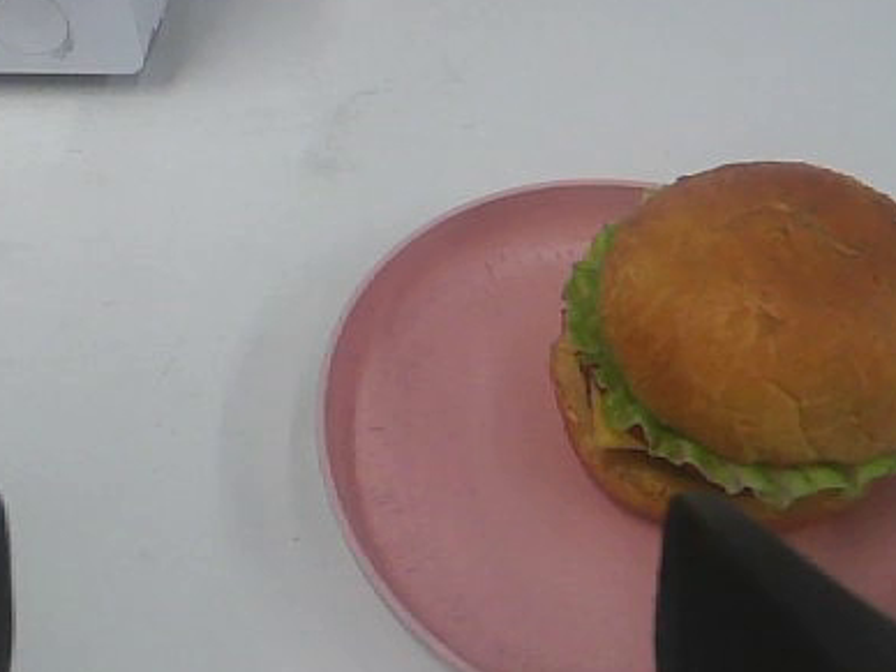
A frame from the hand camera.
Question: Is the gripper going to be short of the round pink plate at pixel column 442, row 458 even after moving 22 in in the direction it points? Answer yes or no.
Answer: No.

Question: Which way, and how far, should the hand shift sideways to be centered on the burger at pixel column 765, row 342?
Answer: Right 5 in.

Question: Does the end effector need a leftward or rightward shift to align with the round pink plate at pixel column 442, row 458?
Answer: Right.

